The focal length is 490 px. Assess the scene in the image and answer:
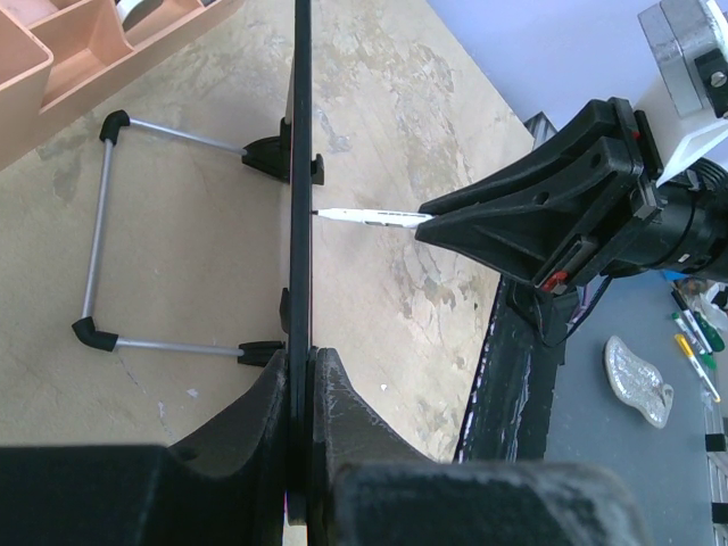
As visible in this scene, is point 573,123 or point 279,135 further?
point 279,135

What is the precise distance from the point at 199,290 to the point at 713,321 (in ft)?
2.971

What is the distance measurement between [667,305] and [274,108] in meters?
0.773

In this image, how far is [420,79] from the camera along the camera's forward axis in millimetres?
602

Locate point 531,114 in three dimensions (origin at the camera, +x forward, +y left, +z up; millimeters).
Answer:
(799, -267, 254)

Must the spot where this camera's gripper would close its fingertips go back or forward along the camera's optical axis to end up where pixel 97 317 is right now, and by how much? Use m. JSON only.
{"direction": "forward", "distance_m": 0.130}

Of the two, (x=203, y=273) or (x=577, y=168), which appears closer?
(x=577, y=168)

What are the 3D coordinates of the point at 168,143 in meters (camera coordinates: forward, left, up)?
(0.346, 0.141, 0.093)

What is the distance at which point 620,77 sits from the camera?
72.6 centimetres

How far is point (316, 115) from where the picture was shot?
18.12 inches

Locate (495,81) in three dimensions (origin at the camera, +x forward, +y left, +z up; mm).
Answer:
(781, -205, 301)

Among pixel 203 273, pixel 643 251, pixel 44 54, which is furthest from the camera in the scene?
pixel 203 273

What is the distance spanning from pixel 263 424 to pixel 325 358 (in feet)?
0.152

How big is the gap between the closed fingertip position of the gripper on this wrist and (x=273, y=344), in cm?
20.6

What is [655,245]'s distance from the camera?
0.272 m

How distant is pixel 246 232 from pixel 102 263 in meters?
0.107

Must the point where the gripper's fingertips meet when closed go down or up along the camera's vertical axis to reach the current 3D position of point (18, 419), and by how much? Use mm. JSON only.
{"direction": "down", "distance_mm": 48}

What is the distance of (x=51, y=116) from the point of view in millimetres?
268

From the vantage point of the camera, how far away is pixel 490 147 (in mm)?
666

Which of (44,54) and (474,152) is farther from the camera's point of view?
(474,152)

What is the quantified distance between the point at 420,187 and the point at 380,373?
218mm

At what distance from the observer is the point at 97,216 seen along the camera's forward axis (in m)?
0.295

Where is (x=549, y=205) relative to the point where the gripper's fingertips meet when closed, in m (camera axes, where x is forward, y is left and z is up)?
(0.122, -0.116, 0.063)

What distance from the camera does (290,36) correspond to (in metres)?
0.471

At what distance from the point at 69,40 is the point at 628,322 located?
0.764 m

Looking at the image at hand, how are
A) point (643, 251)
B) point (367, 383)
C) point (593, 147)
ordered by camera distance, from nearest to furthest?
point (593, 147)
point (643, 251)
point (367, 383)

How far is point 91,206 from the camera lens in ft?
0.969
